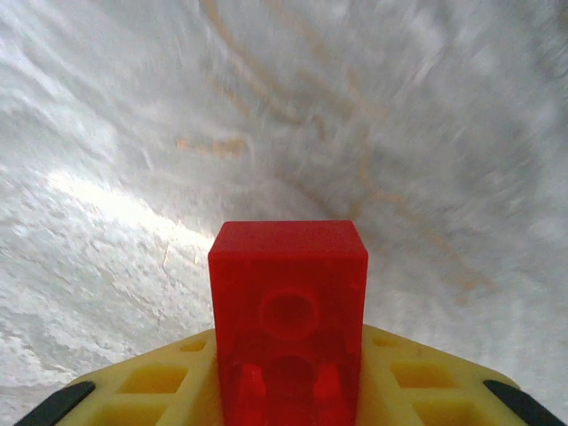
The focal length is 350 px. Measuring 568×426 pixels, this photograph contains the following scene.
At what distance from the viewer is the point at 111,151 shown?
0.381ft

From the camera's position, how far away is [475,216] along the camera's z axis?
11.9cm

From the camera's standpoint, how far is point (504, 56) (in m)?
0.10

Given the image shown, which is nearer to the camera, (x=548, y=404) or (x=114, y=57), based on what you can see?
(x=114, y=57)

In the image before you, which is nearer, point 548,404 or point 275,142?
point 275,142

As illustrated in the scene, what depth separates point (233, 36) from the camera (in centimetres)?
10.5

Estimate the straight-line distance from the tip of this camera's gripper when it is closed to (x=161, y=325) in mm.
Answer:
66

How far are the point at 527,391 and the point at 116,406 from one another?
0.516 feet

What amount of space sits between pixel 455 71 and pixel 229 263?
0.09m

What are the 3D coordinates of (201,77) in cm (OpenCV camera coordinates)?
(-2.6, -4.3, 10.8)

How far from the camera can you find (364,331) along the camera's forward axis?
8.6 cm

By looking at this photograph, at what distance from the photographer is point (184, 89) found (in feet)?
0.36

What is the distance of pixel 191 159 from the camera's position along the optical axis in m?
0.12

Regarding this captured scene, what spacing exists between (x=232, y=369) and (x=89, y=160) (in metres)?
0.09

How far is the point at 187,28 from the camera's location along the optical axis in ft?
0.34

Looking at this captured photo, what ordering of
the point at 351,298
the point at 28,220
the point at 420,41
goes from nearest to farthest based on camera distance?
the point at 351,298, the point at 420,41, the point at 28,220

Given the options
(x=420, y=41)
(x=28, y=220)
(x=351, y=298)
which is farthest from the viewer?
(x=28, y=220)

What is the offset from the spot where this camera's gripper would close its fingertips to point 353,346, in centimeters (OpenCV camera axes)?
(1.3, -0.8, -2.1)

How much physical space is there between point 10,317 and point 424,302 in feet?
0.53

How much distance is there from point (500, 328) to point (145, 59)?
0.521 feet

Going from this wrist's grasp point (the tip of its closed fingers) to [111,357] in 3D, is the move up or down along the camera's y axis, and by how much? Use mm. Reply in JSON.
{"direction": "down", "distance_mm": 24}

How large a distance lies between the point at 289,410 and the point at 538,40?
124 millimetres

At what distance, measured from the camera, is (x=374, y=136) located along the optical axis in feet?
0.37

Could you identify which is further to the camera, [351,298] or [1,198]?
[1,198]

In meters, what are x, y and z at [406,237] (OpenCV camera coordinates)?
(0.043, 0.008, 0.122)

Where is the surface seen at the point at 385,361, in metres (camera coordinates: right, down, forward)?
(0.020, 0.030, 0.070)

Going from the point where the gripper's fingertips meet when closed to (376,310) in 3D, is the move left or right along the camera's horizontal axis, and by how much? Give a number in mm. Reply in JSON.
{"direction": "right", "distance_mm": 34}
